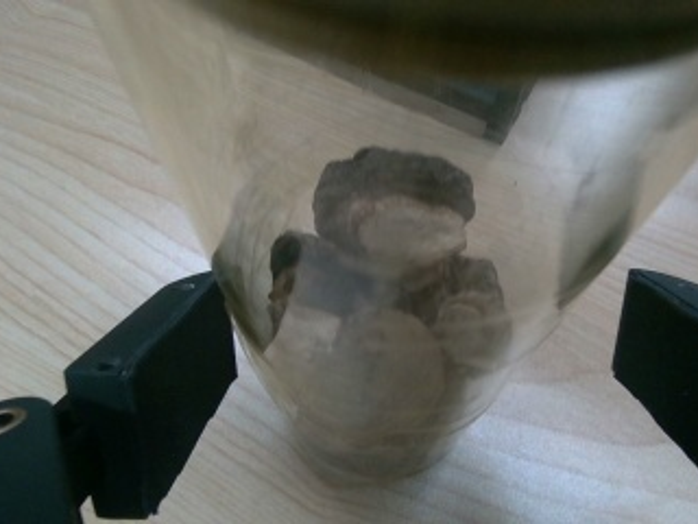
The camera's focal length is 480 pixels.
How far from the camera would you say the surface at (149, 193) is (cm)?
about 20.3 cm
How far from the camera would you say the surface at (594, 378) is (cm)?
about 15.6 cm
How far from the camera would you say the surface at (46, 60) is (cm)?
about 25.0 cm
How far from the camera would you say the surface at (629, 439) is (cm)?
about 14.5 cm
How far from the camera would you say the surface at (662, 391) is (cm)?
about 8.0 cm
